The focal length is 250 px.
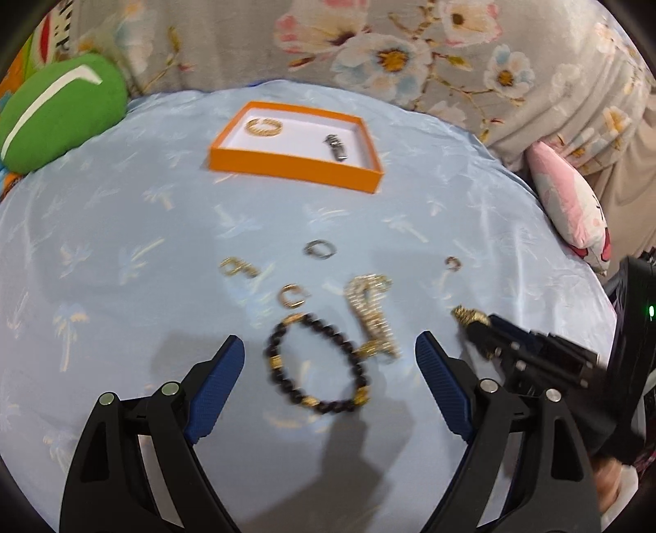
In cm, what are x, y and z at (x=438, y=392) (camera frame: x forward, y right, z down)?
(8.4, 4.4, 5.0)

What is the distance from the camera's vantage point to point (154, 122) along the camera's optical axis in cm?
30.9

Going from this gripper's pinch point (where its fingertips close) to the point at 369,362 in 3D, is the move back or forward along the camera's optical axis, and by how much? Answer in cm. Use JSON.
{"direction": "forward", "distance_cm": 2.5}

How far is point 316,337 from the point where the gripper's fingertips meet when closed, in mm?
33

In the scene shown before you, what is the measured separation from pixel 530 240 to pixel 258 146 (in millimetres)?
498

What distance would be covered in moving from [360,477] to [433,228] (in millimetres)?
266

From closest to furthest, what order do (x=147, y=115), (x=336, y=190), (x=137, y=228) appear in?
(x=137, y=228) → (x=336, y=190) → (x=147, y=115)

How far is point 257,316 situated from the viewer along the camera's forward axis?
0.160m

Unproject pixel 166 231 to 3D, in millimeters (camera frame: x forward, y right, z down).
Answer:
(187, -141, -31)

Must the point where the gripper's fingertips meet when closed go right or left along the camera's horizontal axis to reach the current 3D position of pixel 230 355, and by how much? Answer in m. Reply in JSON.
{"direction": "left", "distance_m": 0.041}

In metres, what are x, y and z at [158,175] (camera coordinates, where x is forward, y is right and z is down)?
(0.237, -0.202, -0.109)

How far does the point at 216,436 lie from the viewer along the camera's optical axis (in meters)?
0.104

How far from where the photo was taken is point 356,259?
0.216m

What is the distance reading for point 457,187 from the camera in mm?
372

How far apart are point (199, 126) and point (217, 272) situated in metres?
0.308

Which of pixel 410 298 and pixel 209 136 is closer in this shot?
pixel 410 298

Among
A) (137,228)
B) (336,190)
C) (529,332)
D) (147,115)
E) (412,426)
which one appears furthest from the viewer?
(147,115)

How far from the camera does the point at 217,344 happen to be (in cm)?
14.0

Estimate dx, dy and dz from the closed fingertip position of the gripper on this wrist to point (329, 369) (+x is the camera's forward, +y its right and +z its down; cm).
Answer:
(1.7, 0.1, 2.9)

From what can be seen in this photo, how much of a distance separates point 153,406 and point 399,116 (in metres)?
0.593

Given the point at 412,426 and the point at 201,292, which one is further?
the point at 201,292

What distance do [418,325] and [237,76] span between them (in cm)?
58.3

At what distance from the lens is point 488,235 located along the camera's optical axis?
30.9 cm

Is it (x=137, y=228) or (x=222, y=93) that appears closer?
(x=137, y=228)

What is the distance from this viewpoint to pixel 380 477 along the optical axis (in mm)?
105

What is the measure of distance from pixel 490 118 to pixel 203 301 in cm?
76.6

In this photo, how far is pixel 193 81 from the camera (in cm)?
38.6
